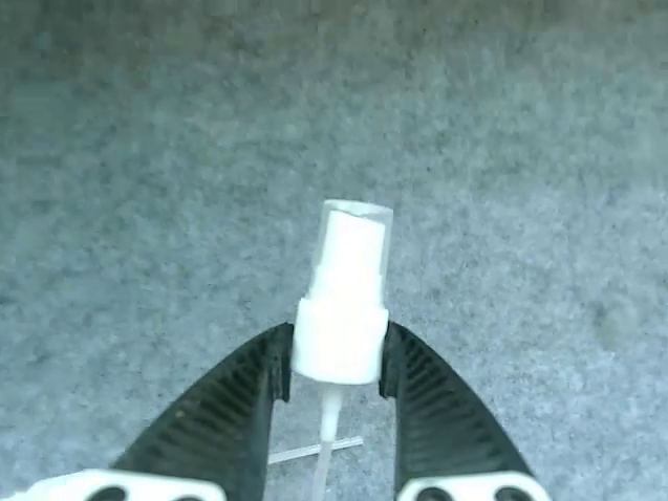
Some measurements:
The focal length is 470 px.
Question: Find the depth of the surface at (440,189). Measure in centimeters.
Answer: approx. 19.1 cm

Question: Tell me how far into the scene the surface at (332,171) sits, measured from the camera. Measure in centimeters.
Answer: approx. 19.3 cm

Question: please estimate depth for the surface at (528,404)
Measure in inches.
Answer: approx. 7.3 in

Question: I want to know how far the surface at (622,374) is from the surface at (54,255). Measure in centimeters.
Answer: approx. 23.2 cm

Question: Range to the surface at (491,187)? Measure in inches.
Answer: approx. 7.5 in

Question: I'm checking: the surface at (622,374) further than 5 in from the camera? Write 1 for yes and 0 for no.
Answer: 1

